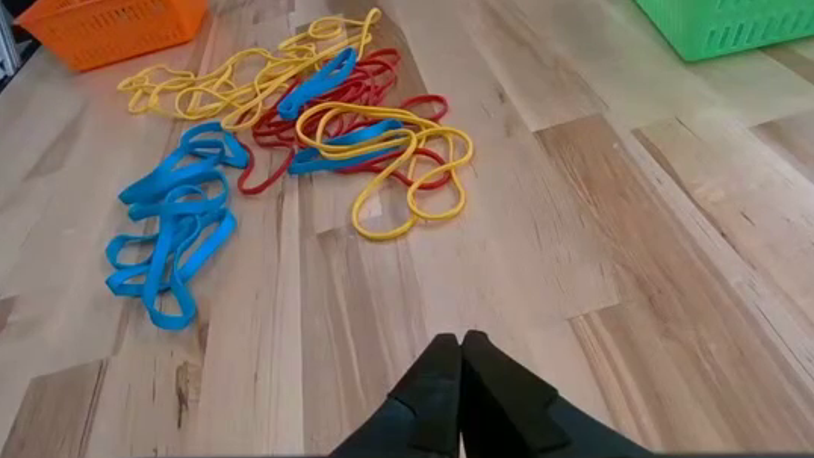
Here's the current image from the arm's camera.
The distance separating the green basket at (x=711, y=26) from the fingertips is 0.25 m.
